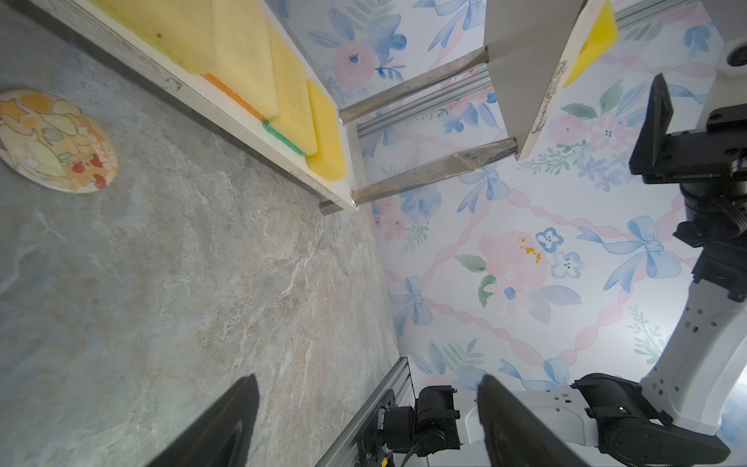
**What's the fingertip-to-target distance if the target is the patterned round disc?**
approximately 0.22m

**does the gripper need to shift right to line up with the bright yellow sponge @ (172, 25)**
no

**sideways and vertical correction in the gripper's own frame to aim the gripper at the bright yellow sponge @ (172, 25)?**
0.12m left, 0.13m up

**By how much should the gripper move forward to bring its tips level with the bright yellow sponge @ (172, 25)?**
approximately 0.14m

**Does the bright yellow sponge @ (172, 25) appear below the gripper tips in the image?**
no

